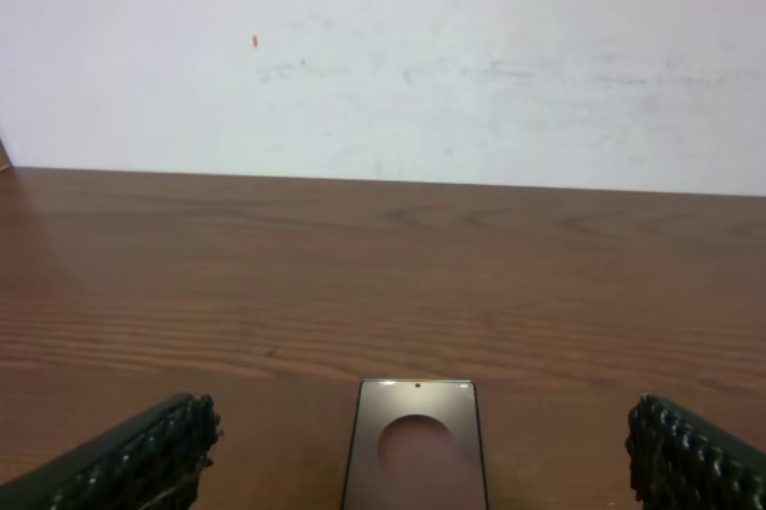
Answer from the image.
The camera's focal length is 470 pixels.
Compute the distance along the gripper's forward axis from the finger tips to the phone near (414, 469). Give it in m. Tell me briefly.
About 0.113 metres, forward only.
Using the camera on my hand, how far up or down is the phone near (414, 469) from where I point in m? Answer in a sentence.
Moving 0.154 metres down aligns it.
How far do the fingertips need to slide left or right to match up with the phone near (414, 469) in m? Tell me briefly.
Just about 0.004 metres to the left.
